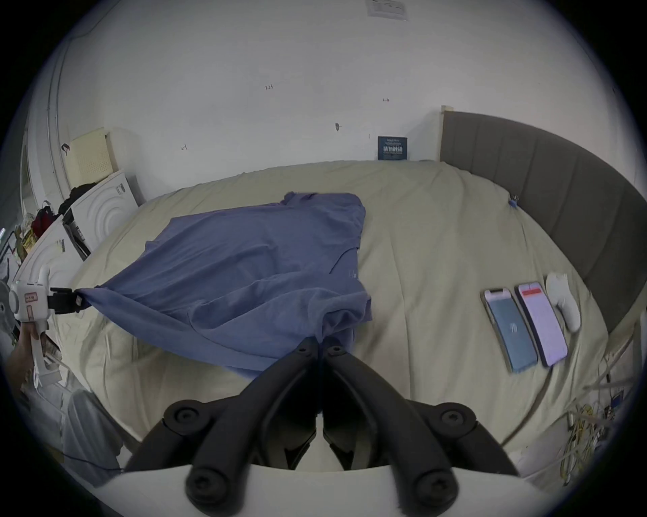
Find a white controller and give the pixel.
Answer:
(564, 302)

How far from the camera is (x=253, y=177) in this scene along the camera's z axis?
81.8cm

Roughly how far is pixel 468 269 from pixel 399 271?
134mm

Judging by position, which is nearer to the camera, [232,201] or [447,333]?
[447,333]

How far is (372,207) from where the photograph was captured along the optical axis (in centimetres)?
44.6

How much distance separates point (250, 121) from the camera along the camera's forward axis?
840mm

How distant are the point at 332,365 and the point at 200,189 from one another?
1.087 m

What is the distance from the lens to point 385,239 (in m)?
0.350

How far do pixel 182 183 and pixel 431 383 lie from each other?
1.590m

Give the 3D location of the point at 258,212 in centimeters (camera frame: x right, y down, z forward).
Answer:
(-15.0, -10.6, 41.6)

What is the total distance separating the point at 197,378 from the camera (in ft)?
0.595

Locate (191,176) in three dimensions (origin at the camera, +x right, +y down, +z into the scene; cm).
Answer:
(-90.7, -56.3, 102.8)

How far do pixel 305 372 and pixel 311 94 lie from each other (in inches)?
44.86

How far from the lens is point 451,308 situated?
0.225 meters

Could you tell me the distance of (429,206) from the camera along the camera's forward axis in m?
0.427

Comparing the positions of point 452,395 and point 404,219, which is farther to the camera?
point 404,219

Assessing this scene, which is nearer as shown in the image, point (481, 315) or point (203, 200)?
point (481, 315)

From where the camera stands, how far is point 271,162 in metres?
1.006
